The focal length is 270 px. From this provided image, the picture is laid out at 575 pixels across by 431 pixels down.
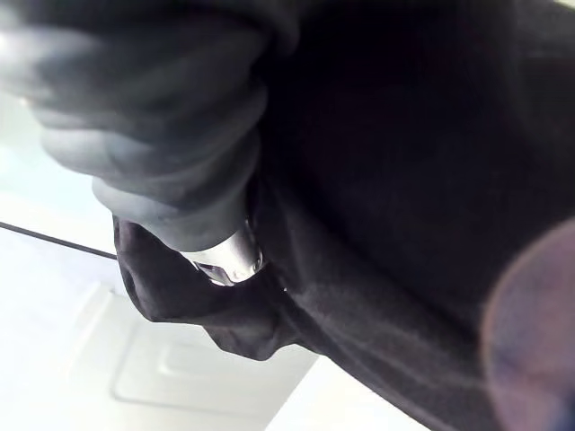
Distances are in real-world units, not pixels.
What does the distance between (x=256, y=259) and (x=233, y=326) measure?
57 millimetres

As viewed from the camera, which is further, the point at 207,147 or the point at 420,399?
the point at 420,399

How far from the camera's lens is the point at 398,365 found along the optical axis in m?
0.09

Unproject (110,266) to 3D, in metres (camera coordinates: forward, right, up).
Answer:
(0.501, -0.313, -0.075)

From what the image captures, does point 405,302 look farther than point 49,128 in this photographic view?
Yes

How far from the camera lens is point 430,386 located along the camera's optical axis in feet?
0.30

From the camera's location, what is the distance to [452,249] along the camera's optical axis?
8.5cm

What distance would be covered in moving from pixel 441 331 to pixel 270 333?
7.6 centimetres

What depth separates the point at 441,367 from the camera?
8.7 centimetres

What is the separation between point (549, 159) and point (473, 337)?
2.21 inches

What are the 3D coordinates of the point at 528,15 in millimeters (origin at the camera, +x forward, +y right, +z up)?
(75, 71, 60)

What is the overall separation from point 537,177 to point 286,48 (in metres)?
0.08

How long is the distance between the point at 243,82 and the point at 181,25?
19 millimetres

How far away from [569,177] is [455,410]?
0.08 m

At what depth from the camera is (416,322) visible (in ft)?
0.28

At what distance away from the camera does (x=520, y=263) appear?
79mm

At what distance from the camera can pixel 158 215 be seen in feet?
0.23

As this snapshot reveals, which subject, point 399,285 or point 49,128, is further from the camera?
point 399,285

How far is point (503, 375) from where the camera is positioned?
0.08 m

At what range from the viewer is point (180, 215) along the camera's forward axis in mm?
73

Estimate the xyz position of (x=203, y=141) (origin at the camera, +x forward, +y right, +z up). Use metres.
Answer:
(0.063, -0.018, 0.020)
